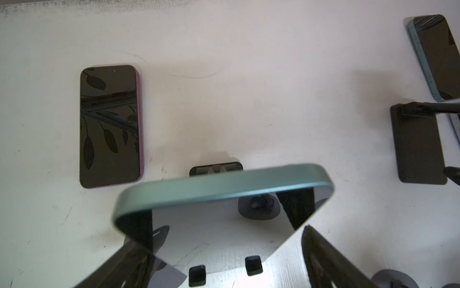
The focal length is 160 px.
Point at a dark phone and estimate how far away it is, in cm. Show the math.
Pixel: (111, 143)
Opposite edges: (107, 66), (111, 185)
Apparent span = √((111 - 107)² + (185 - 66)²) = 119 px
True span ≈ 14.7 cm
Distance from the camera = focal length × true span / apparent span = 160 × 14.7 / 119 = 19.8 cm
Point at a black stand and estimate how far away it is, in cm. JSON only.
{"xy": [416, 133], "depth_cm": 24.6}
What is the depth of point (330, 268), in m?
0.069
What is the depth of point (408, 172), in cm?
23.4
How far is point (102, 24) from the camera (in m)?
0.234
